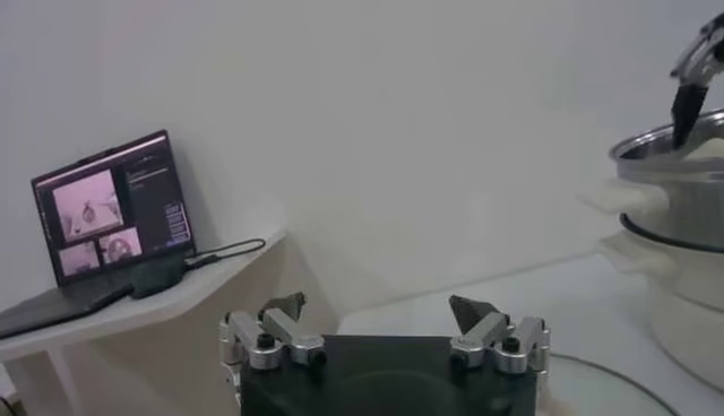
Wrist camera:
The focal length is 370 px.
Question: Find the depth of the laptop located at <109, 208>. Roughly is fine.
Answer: About 31 in.

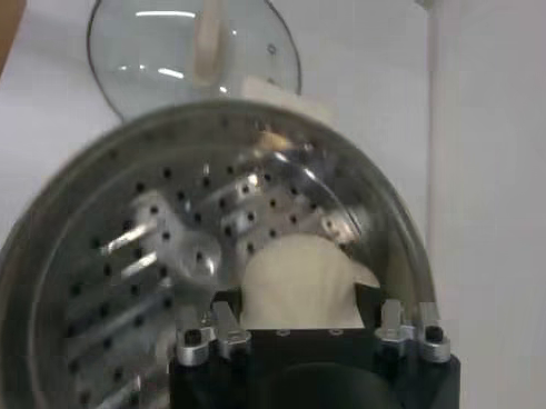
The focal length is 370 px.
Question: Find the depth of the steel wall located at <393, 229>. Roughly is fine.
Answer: About 12 in.

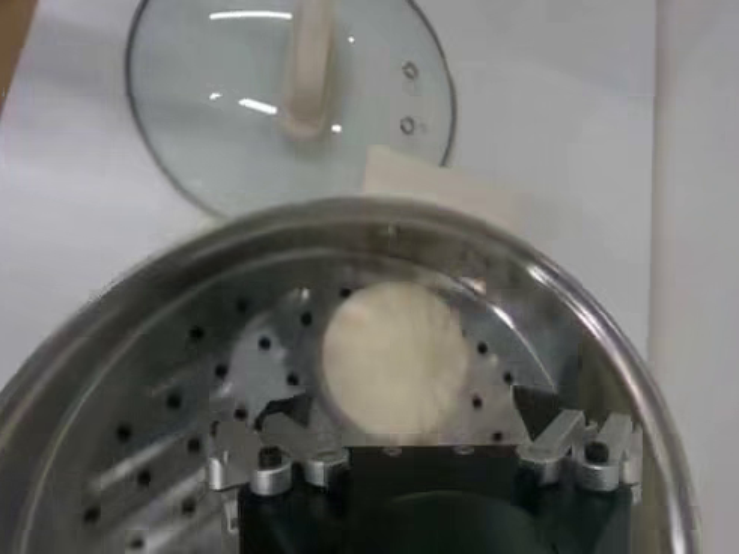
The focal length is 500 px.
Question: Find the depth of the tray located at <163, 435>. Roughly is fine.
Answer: About 9 in.

